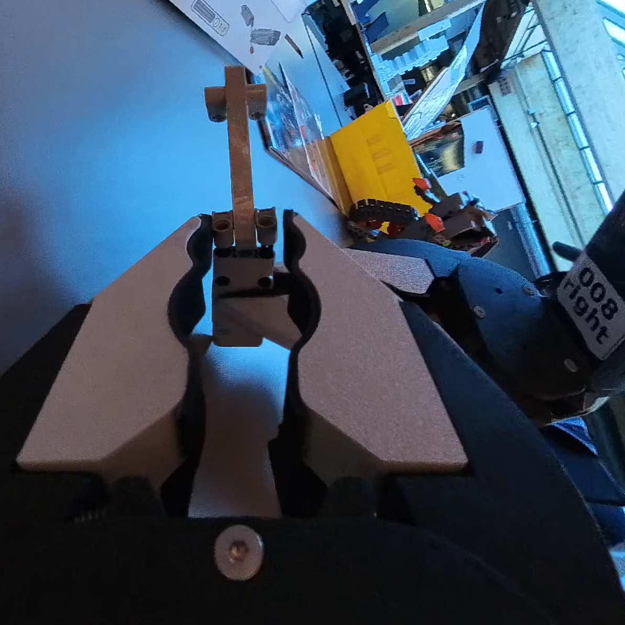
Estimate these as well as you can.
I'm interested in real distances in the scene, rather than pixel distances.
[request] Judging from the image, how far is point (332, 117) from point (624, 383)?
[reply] About 68.3 cm.
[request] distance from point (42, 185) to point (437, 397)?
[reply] Estimated: 12.9 cm.
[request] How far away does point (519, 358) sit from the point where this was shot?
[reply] Depth: 19.4 cm.
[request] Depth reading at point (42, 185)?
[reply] It's 12.2 cm away.
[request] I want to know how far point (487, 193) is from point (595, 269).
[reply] It comes to 400.2 cm.
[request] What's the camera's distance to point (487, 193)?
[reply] About 381.3 cm.
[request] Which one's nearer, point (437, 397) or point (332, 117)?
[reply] Point (437, 397) sits closer.
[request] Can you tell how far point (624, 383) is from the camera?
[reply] 21.3 cm from the camera.
